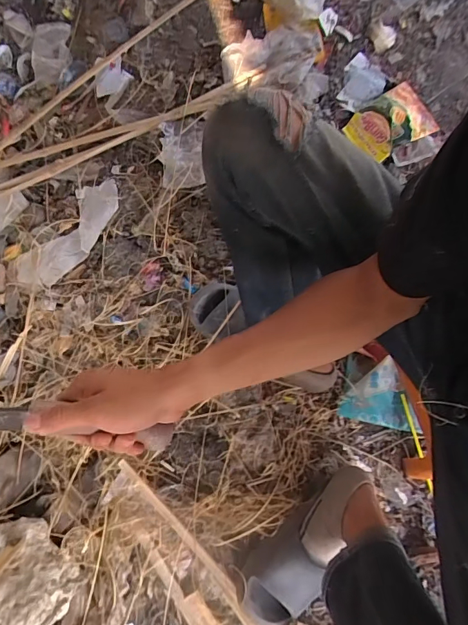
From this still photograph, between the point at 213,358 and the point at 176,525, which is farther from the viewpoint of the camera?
the point at 176,525

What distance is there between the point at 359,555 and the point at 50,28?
4.300 ft

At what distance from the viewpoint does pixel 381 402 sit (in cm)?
79.8

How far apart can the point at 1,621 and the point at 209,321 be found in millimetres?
583

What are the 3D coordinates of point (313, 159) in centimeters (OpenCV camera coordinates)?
(8.6, -16.6, 44.7)

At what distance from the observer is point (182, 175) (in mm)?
923

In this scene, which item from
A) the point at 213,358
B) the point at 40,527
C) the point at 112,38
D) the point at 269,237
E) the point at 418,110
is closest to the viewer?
the point at 213,358

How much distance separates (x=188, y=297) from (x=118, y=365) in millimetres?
203

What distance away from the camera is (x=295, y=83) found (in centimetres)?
93.9

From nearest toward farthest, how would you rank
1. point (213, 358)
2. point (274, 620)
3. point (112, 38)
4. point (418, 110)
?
point (213, 358)
point (274, 620)
point (418, 110)
point (112, 38)

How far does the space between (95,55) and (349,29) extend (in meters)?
0.618

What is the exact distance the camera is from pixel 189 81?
0.967 m

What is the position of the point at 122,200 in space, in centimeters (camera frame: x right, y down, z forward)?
(-25.5, -25.5, 94.1)

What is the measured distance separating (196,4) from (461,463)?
1.131 m

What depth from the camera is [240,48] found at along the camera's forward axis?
95.7cm

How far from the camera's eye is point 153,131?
3.157 feet

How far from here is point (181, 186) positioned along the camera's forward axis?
3.024ft

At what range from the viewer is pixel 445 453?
1.537ft

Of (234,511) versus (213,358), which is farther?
(234,511)

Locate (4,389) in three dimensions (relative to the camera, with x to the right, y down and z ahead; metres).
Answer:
(-0.467, 0.157, 0.841)

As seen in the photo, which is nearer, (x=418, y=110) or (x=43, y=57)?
(x=418, y=110)

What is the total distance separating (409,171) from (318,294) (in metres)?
0.650

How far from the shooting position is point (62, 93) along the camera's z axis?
99.9 cm
